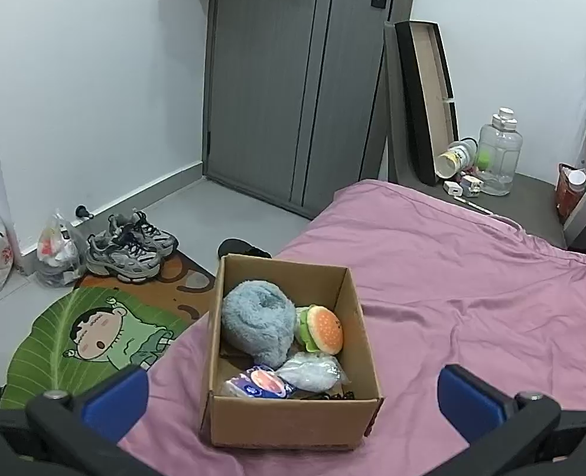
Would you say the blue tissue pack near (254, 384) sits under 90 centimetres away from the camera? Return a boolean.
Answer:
true
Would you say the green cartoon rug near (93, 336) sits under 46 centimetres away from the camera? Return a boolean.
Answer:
false
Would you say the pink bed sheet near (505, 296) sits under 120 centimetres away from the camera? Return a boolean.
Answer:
true
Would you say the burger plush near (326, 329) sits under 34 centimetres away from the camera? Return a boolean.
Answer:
false
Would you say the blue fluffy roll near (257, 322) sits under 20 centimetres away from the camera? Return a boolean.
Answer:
false
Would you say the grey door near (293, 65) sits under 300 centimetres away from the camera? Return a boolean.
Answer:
true
